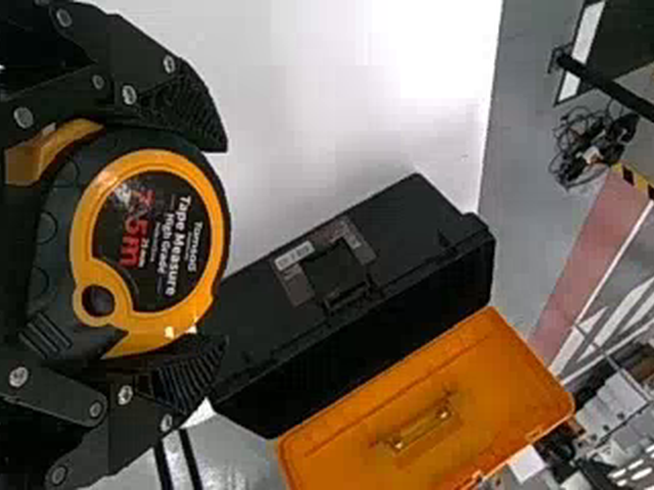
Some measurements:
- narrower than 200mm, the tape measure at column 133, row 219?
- Yes
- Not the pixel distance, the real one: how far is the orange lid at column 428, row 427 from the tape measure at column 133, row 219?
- Around 542mm
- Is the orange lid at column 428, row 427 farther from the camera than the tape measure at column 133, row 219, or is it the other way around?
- The orange lid
